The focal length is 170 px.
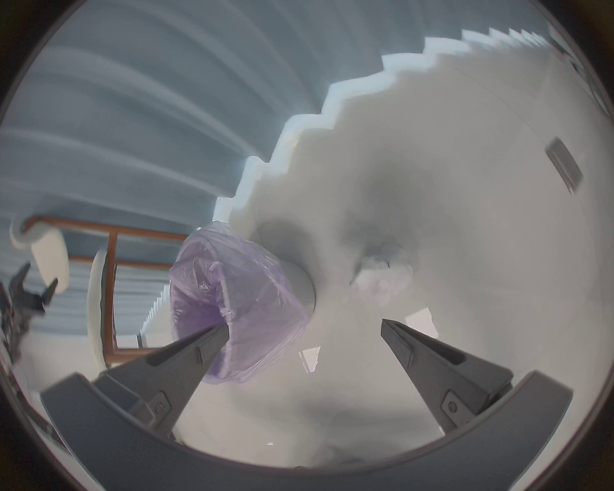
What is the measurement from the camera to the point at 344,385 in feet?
0.984

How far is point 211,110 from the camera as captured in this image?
0.898ft

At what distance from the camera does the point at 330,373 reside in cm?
32.1

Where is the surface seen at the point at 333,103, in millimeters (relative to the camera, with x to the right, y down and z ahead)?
(87, -457, 428)

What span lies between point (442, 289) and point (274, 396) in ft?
1.711

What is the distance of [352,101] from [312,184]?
0.996ft

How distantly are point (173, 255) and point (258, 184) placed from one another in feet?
2.075

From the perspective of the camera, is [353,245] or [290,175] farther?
[290,175]

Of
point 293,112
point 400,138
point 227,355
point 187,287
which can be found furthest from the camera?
point 293,112

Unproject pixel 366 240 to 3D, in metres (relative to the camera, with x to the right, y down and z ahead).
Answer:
(0.124, -0.011, 0.334)

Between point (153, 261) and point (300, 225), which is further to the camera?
point (153, 261)

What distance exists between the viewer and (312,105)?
38.0 centimetres

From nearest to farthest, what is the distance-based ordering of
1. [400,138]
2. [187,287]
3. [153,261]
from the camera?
[187,287] < [400,138] < [153,261]

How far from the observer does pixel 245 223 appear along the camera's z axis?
1.761 feet

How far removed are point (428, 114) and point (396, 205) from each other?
0.265m

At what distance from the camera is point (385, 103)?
341mm

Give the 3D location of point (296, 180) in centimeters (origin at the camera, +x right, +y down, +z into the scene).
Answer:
(-2.9, -18.6, 45.3)

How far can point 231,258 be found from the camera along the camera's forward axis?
0.195 meters

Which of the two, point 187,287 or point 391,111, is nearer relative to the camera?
point 187,287

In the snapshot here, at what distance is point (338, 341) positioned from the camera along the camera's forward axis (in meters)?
0.328

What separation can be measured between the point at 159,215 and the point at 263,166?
40.0cm

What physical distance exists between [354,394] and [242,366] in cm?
28.8

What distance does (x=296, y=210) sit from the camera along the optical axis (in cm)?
43.9
